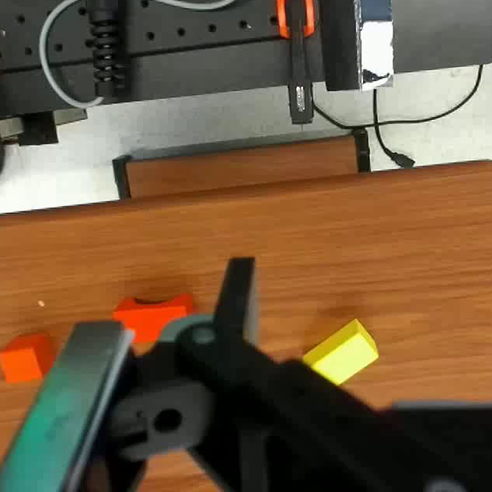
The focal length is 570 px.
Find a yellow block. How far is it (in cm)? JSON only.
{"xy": [346, 353], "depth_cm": 48.0}
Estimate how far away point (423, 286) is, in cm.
49.5
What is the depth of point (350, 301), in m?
0.497
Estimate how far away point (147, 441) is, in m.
0.113
